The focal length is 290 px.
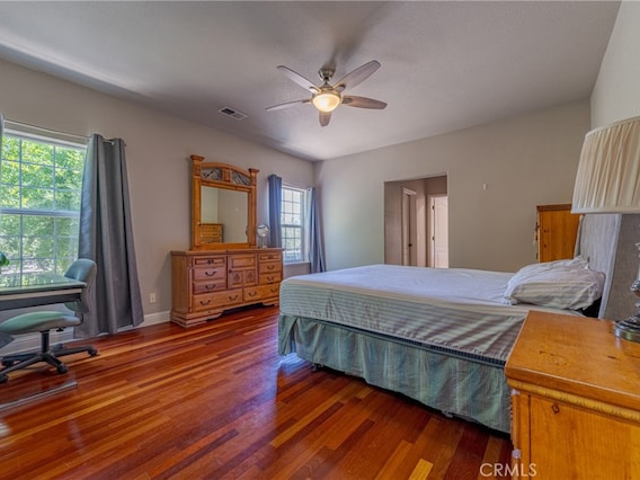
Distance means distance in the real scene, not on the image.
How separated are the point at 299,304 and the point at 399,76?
235 cm

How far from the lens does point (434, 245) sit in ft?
21.4

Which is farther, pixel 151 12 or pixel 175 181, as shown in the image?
pixel 175 181

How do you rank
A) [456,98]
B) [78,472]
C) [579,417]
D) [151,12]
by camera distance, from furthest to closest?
[456,98] > [151,12] > [78,472] > [579,417]

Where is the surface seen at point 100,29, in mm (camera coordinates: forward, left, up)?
(2132, 1652, 1578)

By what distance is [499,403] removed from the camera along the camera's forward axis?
5.22ft

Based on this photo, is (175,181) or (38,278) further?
(175,181)

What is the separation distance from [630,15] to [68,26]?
12.3ft

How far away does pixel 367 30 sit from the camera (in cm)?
222

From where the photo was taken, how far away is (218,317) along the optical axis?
12.5 feet

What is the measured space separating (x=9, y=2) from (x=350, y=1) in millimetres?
2273

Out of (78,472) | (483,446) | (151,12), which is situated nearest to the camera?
(78,472)

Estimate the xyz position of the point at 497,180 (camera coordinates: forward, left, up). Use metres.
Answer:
(4.05, -2.37, 0.79)

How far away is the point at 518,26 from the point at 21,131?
427cm

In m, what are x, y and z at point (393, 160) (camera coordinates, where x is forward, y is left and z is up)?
(5.00, -1.22, 1.34)

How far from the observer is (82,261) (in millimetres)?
2397

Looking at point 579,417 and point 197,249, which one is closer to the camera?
point 579,417

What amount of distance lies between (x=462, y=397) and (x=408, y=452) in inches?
18.3

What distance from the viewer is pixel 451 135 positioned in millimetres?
4404

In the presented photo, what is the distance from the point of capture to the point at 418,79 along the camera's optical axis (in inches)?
115

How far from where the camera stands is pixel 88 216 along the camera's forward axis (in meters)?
2.91

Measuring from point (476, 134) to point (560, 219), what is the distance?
1678 millimetres

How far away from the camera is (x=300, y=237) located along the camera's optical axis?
576 centimetres
